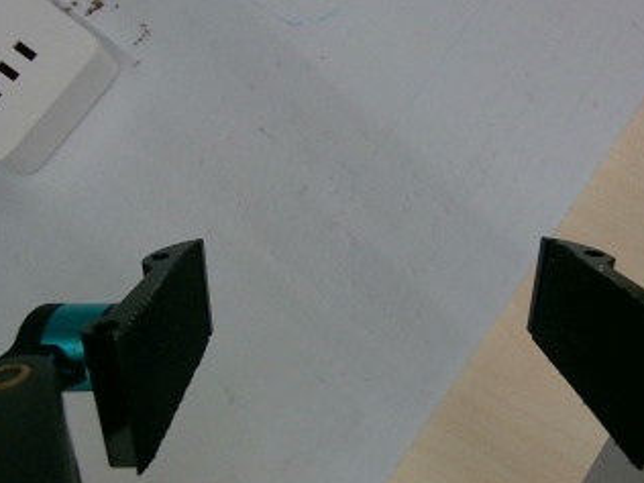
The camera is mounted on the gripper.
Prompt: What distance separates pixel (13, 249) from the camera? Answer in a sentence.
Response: Pixel (13, 249) is at a depth of 0.253 meters.

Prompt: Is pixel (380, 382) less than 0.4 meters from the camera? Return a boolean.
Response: True

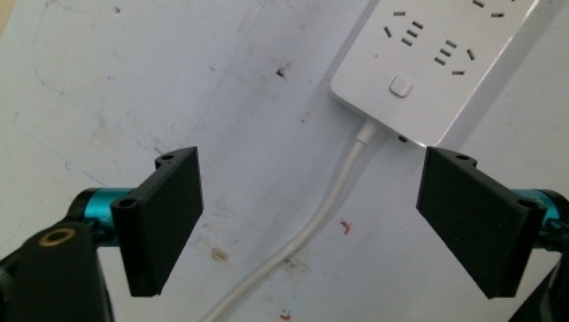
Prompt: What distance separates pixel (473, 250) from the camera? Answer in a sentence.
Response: Pixel (473, 250) is at a depth of 0.081 meters.

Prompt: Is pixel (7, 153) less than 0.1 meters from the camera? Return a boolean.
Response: False

